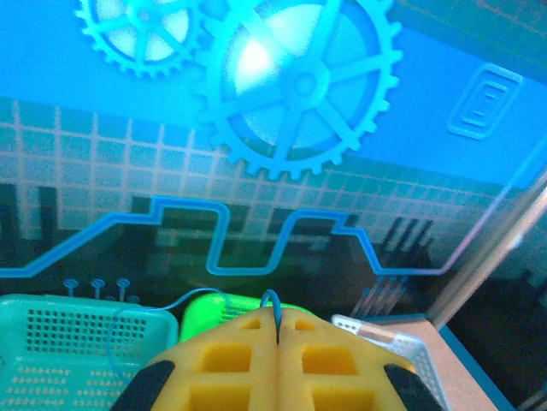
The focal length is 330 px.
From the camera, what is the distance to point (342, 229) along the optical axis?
0.622m

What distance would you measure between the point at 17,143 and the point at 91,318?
28.0 centimetres

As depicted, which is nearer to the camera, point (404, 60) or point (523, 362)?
point (404, 60)

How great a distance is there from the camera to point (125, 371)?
535mm

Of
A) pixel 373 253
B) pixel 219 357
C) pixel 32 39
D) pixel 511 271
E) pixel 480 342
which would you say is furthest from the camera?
pixel 480 342

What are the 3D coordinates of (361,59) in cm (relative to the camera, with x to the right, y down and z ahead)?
(11.7, -19.3, 44.1)

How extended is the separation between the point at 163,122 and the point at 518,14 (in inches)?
20.38

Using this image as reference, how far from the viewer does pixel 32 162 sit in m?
0.386

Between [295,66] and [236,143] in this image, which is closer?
[295,66]

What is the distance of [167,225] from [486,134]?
1.879 feet

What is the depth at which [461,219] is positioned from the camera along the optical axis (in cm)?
71.8

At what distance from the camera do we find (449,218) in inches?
27.70

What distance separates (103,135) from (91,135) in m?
0.013

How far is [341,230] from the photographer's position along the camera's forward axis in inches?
24.46

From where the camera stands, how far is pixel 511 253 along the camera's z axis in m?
0.762

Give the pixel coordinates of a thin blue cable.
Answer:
[173,305]

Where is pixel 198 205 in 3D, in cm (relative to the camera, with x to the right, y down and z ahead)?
(-11.1, 0.0, 49.4)

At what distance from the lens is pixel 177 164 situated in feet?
1.464
